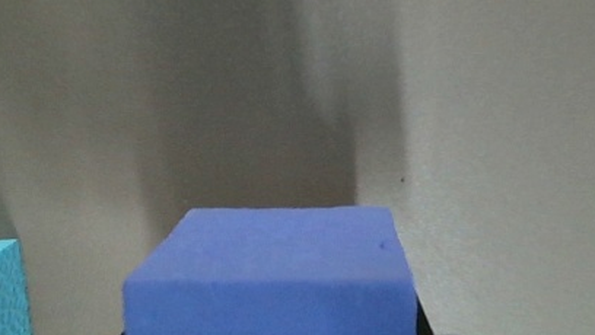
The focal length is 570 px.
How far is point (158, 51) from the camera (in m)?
0.190
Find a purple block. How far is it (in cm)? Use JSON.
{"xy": [271, 318], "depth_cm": 11.1}
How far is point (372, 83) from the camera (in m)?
0.195
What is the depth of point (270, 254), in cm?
12.6
